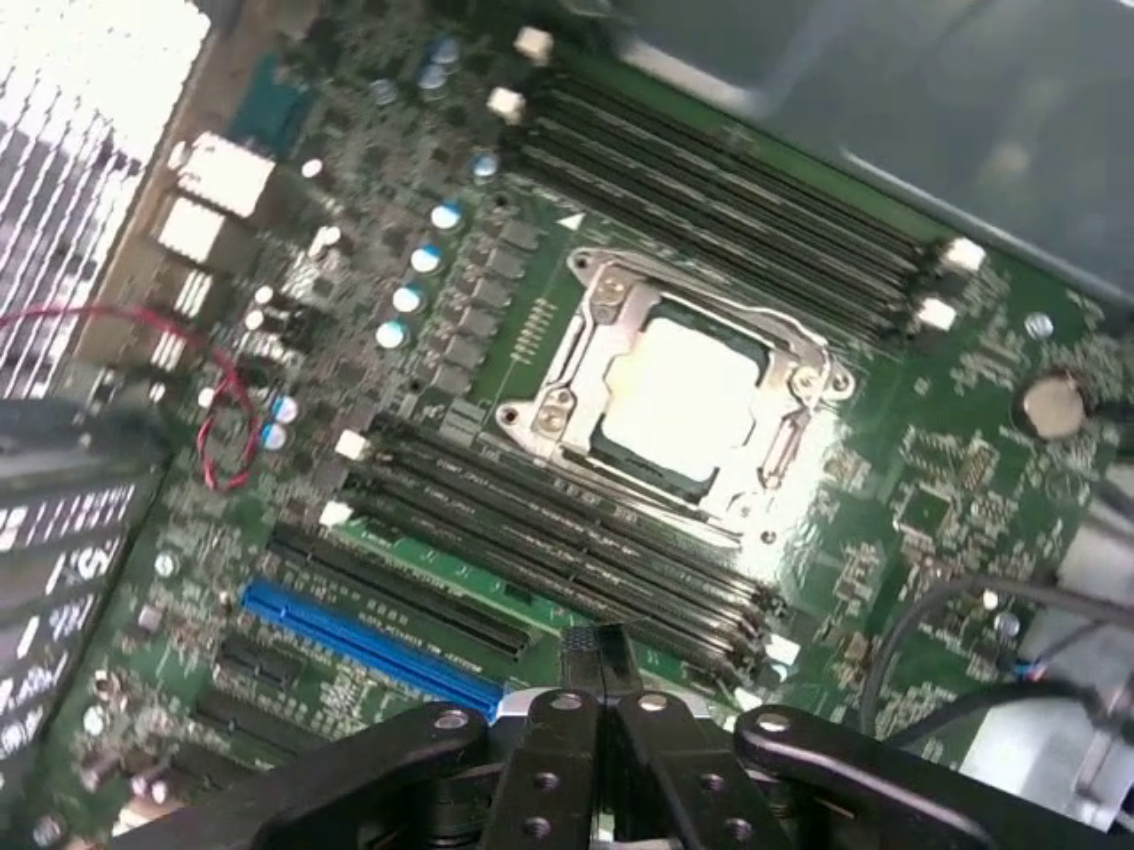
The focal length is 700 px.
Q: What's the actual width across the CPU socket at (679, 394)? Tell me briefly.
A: Close to 84 mm.
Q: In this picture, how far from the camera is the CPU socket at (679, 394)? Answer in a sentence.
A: It's roughly 223 mm from the lens.
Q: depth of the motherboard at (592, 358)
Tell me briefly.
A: Approximately 224 mm.
